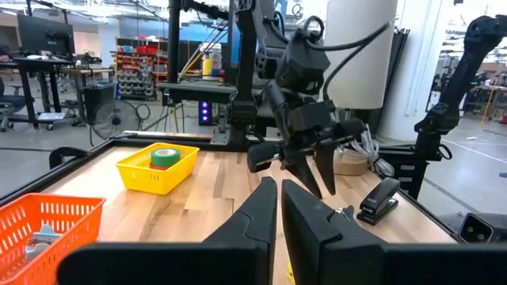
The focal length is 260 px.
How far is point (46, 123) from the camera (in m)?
2.962
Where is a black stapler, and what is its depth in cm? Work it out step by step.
Position in the image: (379, 202)
Endpoints: (370, 192), (389, 210)
Apparent span = √((389 - 370)² + (210 - 192)²) = 26 px
Physical span ≈ 4.5 cm
Depth = focal length · physical span / apparent span = 260 · 4.5 / 26 = 45.0 cm
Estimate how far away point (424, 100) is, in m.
3.362
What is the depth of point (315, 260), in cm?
6.4
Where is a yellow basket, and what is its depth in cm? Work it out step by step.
Position in the image: (145, 179)
Endpoints: (117, 162), (191, 173)
Apparent span = √((191 - 117)² + (173 - 162)²) = 75 px
Physical span ≈ 14.3 cm
Depth = focal length · physical span / apparent span = 260 · 14.3 / 75 = 49.6 cm
